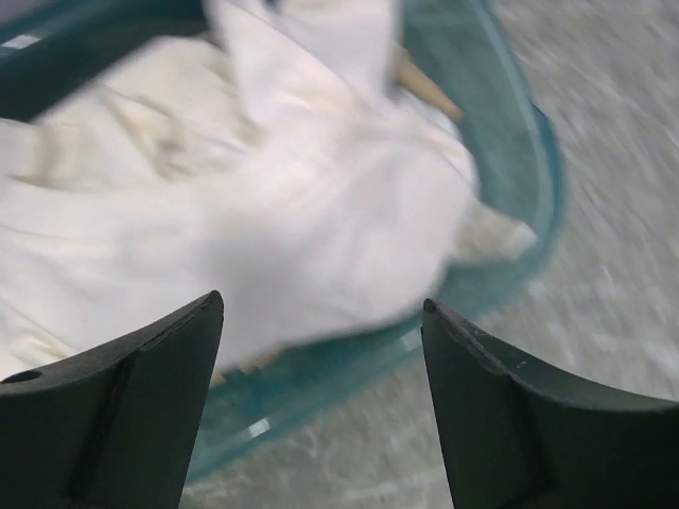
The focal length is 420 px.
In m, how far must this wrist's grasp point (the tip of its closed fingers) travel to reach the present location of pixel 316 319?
0.062

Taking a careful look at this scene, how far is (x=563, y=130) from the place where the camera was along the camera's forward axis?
13.17 inches

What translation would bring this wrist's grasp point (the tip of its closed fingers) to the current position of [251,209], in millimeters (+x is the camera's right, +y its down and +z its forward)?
(-32, -39, 35)

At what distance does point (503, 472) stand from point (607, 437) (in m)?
0.035

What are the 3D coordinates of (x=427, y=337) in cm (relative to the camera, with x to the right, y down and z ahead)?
(3.1, 2.8, 14.4)

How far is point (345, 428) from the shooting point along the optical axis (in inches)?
12.75

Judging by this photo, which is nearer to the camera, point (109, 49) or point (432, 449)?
point (109, 49)

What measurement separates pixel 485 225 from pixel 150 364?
203mm

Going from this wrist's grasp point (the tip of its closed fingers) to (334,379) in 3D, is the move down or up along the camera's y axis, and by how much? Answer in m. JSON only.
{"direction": "down", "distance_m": 0.051}

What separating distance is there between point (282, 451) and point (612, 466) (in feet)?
0.998

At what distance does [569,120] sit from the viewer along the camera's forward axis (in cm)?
33.5

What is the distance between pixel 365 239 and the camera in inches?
8.12

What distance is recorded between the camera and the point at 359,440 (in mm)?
326

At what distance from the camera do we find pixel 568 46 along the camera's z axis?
13.05 inches

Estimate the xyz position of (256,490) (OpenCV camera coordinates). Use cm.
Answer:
(-6.3, 18.0, 31.7)

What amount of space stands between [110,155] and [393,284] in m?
0.152

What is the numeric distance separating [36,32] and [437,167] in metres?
0.212

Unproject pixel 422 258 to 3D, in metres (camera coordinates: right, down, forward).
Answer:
(0.046, 0.001, 0.226)

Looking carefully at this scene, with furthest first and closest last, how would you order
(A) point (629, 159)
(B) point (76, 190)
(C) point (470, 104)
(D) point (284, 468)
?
1. (A) point (629, 159)
2. (D) point (284, 468)
3. (C) point (470, 104)
4. (B) point (76, 190)

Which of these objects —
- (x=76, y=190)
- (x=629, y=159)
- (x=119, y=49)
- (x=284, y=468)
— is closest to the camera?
(x=76, y=190)

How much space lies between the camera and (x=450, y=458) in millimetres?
111

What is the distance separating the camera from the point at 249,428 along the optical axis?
0.229m

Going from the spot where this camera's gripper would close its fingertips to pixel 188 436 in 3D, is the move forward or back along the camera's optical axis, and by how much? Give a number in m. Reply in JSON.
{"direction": "back", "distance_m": 0.031}

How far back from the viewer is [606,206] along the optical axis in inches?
13.50

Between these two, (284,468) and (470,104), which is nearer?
(470,104)

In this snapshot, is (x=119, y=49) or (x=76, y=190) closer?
(x=76, y=190)

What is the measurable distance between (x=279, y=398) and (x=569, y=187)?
0.281 metres
